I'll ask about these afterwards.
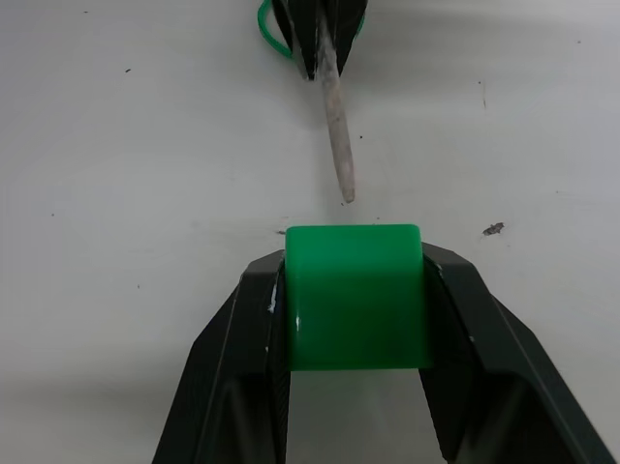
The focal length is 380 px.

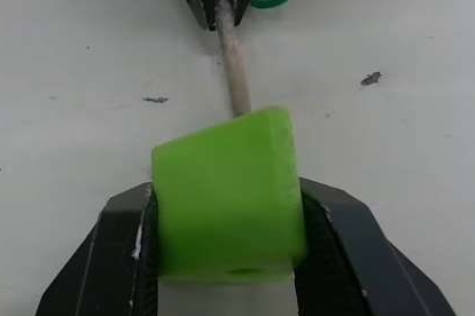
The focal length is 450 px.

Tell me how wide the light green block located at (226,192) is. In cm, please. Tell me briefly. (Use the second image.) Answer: I'd put it at 2.7 cm.
